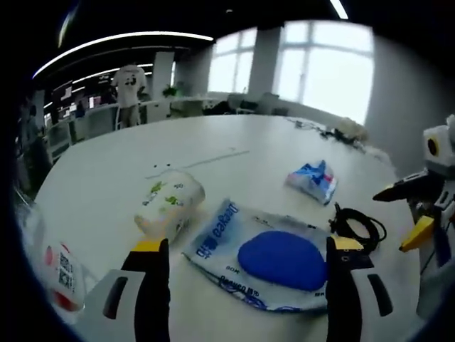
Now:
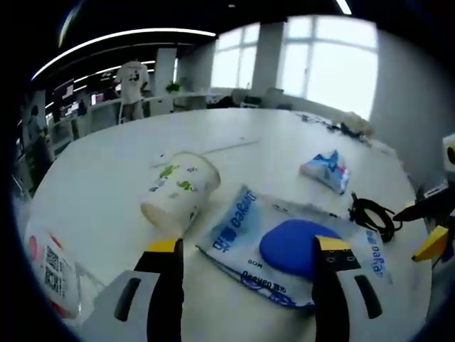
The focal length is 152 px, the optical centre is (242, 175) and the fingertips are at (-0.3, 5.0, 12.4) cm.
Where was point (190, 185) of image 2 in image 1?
[177, 200]
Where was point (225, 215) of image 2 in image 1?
[208, 226]
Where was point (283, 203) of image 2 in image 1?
[263, 215]
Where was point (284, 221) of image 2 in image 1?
[262, 232]
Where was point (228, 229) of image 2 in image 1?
[210, 238]
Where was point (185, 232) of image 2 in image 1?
[172, 242]
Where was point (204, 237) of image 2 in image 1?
[189, 245]
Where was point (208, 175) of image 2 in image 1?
[193, 190]
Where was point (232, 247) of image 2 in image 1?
[213, 255]
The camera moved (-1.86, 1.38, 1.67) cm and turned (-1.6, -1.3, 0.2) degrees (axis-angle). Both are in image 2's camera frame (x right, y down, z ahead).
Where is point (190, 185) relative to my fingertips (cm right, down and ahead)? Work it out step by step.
In image 1: (177, 200)
Lens distortion: too large to triangulate
Depth by eye: about 14.3 cm
Right of the camera = (x - centre x) * depth / focal length = (190 - 242) * 14.3 / 152 = -4.9 cm
Down from the camera = (y - centre y) * depth / focal length = (185 - 175) * 14.3 / 152 = 0.9 cm
Offset = (right, down, depth) - fingertips = (-4.9, 0.9, 14.3) - (-0.3, 5.0, 12.4) = (-4.6, -4.1, 1.9) cm
Would closing now pinch that exact spot? no
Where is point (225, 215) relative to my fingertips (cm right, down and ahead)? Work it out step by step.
In image 1: (208, 226)
Lens distortion: too large to triangulate
Depth by eye: about 15.4 cm
Right of the camera = (x - centre x) * depth / focal length = (225 - 242) * 15.4 / 152 = -1.7 cm
Down from the camera = (y - centre y) * depth / focal length = (215 - 175) * 15.4 / 152 = 4.1 cm
Offset = (right, down, depth) - fingertips = (-1.7, 4.1, 15.4) - (-0.3, 5.0, 12.4) = (-1.4, -0.9, 3.0) cm
Would closing now pinch that exact spot? no
